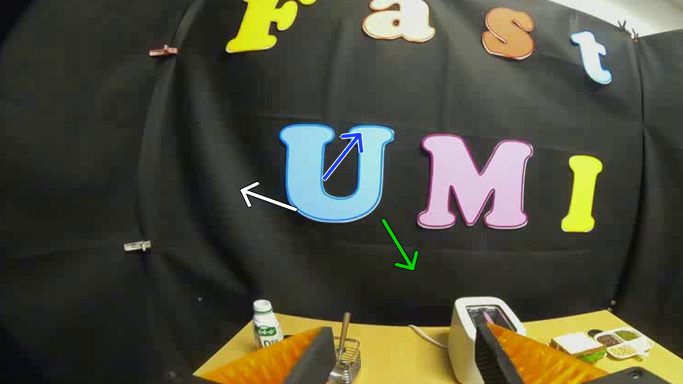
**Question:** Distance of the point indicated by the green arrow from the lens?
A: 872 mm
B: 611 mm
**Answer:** A

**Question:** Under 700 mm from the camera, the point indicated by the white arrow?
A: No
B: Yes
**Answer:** A

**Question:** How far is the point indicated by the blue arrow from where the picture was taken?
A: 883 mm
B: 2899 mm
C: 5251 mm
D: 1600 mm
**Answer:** A

